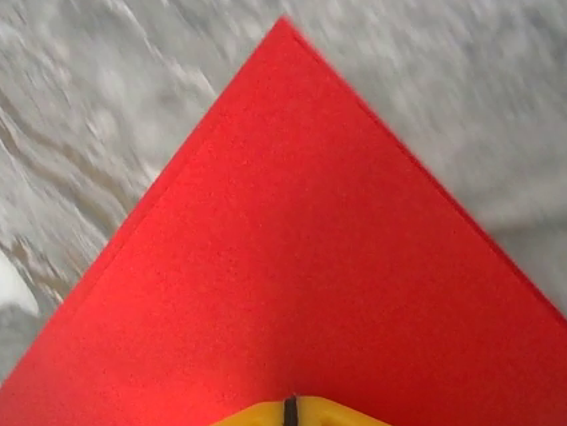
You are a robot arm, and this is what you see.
Measured from the camera, the spot at pixel (206,302) is 9.7 cm away.
The camera is separated from the spot at pixel (155,286) by 10.2 cm.
The 3D distance between the spot at pixel (206,302) and the spot at pixel (531,285) comes to 5.5 cm.
